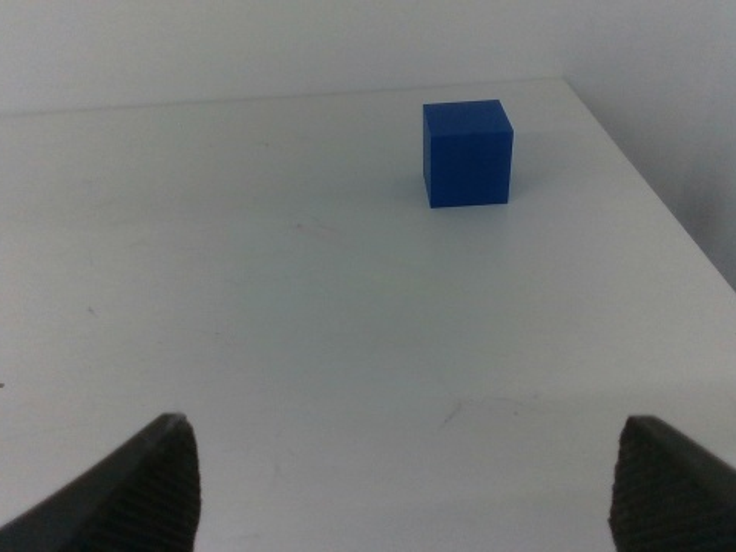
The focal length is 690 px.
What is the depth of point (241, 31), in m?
0.59
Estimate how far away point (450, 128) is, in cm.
42.7
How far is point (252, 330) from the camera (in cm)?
35.9
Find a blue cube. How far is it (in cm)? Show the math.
Location: (468, 132)
Edges: (465, 101), (471, 204)
Size in the image = sqrt((471 - 465)**2 + (204 - 101)**2) = 103 px
Real size ~ 6.9 cm
Depth = focal length * real size / size in the image = 690 * 6.9 / 103 = 46.2 cm
